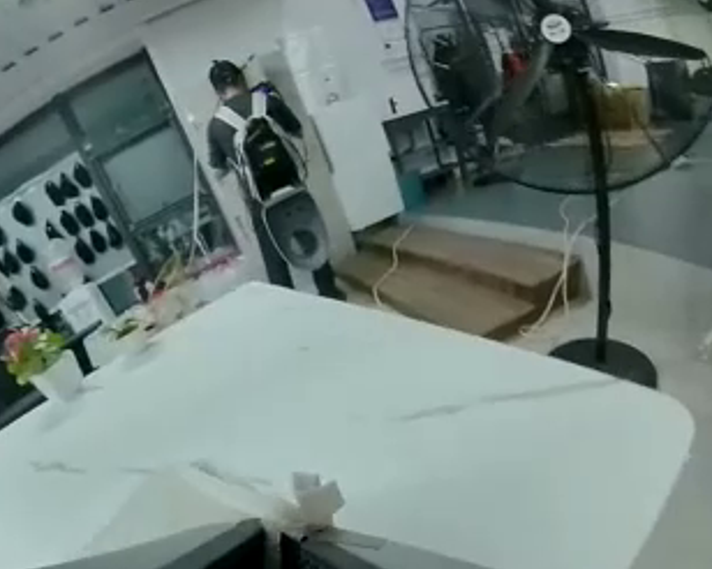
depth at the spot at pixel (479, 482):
17 cm
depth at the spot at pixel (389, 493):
18 cm
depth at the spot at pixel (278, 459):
23 cm
